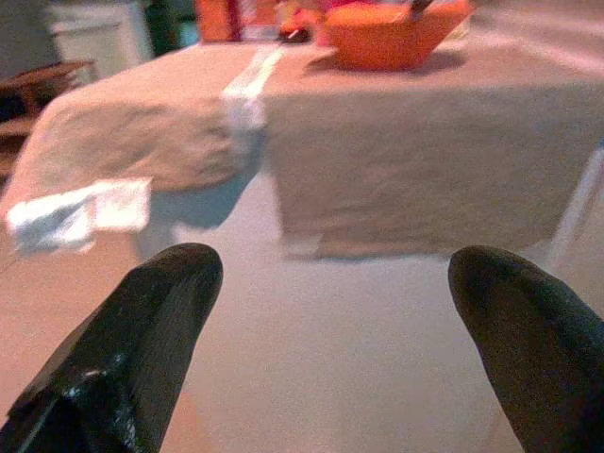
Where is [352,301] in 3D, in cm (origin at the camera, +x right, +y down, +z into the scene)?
(6.4, 10.9, 55.0)

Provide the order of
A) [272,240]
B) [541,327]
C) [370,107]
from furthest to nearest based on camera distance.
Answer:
[272,240] > [370,107] > [541,327]

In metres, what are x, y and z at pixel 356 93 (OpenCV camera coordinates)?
(0.047, -0.129, 0.373)

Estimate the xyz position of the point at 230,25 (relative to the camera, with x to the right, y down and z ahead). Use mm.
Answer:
(-157, -407, 774)

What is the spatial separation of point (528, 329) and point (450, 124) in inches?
13.64

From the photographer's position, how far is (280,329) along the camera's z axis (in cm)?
59.6

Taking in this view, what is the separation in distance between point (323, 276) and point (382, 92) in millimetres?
257

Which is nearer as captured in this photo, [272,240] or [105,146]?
[105,146]

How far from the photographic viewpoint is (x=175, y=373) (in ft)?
0.249

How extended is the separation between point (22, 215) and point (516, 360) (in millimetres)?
469

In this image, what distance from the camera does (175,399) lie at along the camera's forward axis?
77mm

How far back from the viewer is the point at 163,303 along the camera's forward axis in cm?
6.9

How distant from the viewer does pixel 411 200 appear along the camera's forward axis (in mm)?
438

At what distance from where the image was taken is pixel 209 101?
1.244 feet

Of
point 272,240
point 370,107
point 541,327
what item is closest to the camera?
point 541,327

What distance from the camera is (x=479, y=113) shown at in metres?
0.372

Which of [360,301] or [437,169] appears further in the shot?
[360,301]

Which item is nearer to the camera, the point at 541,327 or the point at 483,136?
the point at 541,327

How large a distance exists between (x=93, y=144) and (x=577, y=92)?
48.3cm

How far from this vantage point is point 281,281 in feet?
1.768

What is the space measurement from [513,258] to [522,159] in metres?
0.365

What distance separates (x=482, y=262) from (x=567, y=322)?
0.026m

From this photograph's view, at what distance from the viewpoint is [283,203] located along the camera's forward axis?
17.90 inches
